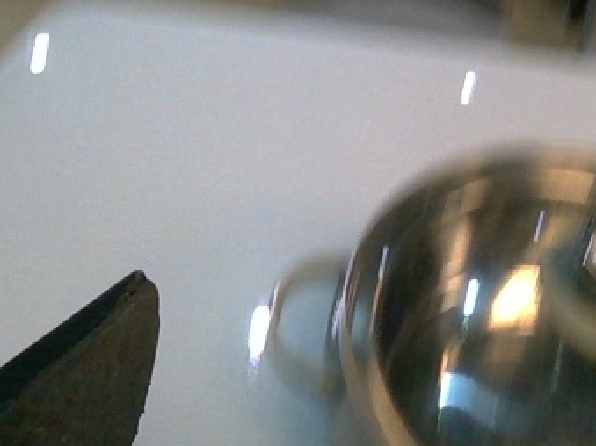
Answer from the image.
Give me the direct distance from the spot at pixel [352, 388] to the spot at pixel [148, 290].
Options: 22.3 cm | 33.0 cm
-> 22.3 cm
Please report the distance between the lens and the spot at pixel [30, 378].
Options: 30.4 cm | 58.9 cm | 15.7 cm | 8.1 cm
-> 8.1 cm
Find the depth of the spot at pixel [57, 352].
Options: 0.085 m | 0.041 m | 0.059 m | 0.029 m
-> 0.085 m
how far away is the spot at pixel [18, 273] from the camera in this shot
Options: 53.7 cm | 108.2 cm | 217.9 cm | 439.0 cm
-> 53.7 cm
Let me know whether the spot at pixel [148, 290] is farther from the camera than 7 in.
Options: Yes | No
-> No
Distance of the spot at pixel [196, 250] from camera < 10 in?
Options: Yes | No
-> No
